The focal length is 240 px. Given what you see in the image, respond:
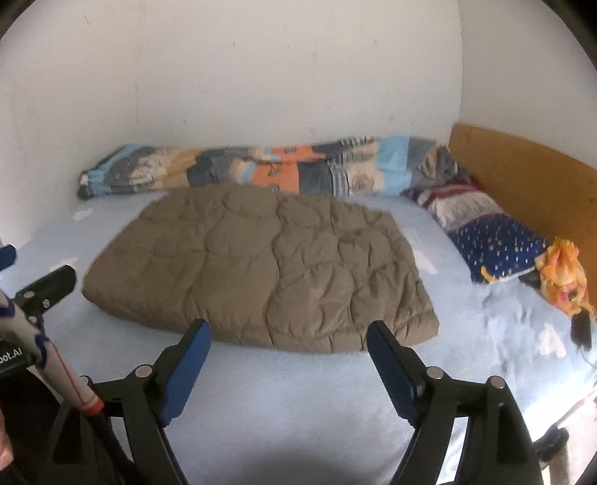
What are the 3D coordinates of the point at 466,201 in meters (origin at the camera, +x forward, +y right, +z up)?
(0.722, 0.619, 0.159)

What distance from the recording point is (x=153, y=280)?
0.905 feet

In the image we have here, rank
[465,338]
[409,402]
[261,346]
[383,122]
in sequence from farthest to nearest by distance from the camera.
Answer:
1. [383,122]
2. [465,338]
3. [261,346]
4. [409,402]

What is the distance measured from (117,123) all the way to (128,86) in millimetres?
244

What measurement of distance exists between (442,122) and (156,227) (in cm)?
150.5

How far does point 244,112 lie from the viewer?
1149 millimetres

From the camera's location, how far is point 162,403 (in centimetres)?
5.6

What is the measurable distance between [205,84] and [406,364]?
145.9 centimetres

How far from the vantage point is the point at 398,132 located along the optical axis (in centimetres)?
117.8

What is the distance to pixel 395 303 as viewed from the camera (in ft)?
0.90

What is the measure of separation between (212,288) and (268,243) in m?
0.10

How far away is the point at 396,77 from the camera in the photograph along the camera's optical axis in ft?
3.33

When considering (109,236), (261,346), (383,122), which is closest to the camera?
(261,346)

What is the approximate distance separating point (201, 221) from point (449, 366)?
435mm

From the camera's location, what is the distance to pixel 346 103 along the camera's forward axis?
1.12m

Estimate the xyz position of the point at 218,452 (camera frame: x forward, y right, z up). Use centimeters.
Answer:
(16.5, -8.0, -21.4)

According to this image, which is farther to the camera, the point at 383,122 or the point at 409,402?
the point at 383,122

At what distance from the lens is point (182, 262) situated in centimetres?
29.6

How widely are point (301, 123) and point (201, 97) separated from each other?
23.22 inches

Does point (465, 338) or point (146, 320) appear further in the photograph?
point (465, 338)

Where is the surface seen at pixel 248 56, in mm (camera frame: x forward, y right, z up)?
(982, -252, 1003)

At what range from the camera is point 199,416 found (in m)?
0.20
